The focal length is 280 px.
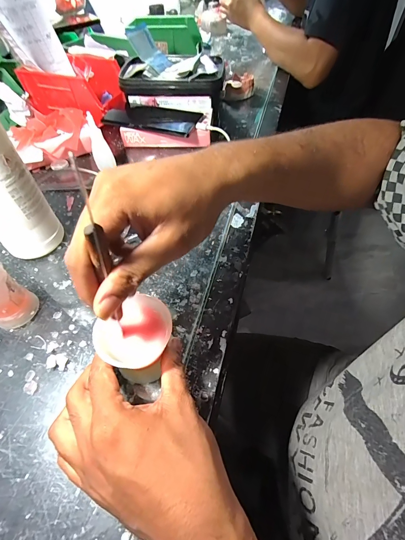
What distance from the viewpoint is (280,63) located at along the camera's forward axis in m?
0.675

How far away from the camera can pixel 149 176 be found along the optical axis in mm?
172

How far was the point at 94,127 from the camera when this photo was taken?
405 mm

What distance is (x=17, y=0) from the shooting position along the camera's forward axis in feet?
1.542

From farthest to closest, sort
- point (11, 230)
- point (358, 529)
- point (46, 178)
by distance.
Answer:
1. point (46, 178)
2. point (11, 230)
3. point (358, 529)

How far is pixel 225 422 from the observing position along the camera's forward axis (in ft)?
1.735

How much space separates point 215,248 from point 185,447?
0.220 metres

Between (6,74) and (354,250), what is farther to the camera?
(354,250)

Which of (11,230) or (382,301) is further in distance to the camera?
(382,301)

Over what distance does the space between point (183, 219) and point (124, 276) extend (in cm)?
5.2

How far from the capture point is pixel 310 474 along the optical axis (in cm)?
27.4

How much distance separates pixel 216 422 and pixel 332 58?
0.786 metres

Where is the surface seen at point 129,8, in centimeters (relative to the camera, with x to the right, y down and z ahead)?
(-26.9, -96.4, 103.2)

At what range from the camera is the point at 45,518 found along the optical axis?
19.7 centimetres

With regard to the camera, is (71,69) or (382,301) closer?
(71,69)

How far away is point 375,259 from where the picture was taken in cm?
132.7

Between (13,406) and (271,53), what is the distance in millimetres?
878

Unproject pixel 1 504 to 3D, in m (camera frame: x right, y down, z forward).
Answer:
(-0.146, 0.171, 0.203)

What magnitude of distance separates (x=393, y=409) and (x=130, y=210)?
0.784 ft

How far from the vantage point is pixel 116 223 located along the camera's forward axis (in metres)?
0.166

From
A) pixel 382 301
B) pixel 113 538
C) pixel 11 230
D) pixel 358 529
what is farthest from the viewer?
pixel 382 301

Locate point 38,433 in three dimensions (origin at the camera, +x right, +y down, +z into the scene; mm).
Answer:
(-135, 134, 229)

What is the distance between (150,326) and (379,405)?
0.197m
